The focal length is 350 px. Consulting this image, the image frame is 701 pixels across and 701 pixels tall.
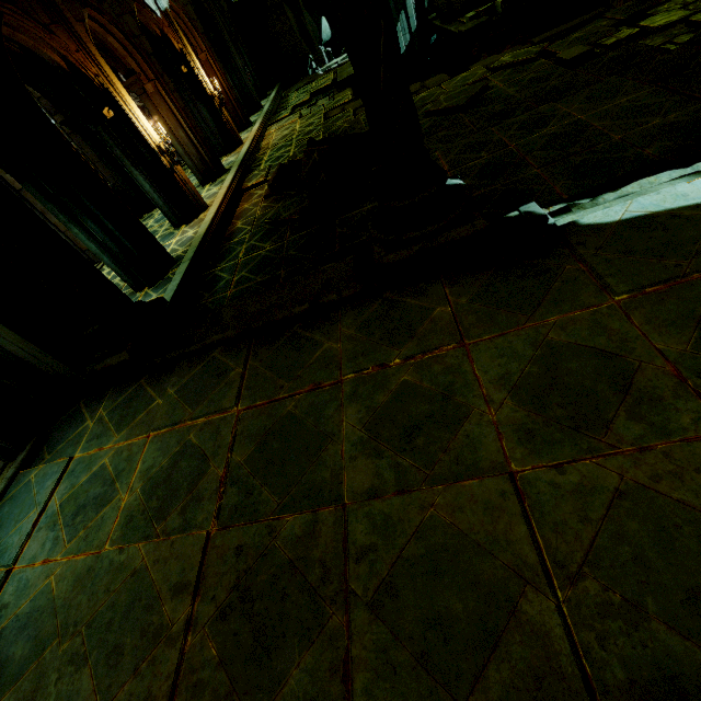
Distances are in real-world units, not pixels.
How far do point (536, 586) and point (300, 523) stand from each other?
1452 mm

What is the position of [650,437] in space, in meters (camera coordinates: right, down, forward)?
(1.69, 0.49, 1.97)

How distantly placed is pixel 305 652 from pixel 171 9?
18814mm

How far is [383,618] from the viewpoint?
74.0 inches

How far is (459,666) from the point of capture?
64.9 inches

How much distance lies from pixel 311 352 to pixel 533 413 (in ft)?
6.81

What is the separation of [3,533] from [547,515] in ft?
16.3

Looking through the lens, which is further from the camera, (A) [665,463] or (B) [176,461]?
(B) [176,461]

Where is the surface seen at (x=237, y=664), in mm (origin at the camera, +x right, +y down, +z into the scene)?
(-660, 1827, 2041)

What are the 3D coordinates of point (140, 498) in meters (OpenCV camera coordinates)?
(-1.90, 1.34, 3.18)

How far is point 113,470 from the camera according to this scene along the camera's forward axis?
3574mm

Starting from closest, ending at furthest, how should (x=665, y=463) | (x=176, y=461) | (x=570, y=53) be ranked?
1. (x=665, y=463)
2. (x=176, y=461)
3. (x=570, y=53)

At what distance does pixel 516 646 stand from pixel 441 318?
7.35 ft

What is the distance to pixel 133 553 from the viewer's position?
278 cm

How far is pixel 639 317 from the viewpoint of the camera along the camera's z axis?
8.05 ft

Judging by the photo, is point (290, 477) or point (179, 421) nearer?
point (290, 477)

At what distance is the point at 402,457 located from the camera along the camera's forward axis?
2465mm

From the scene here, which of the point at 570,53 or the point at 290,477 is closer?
the point at 290,477

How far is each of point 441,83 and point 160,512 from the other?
12350 mm

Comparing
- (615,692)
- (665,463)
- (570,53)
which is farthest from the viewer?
(570,53)

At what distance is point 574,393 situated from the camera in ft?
7.51

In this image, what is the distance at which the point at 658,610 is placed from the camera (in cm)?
155

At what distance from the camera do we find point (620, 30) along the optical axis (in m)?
7.75
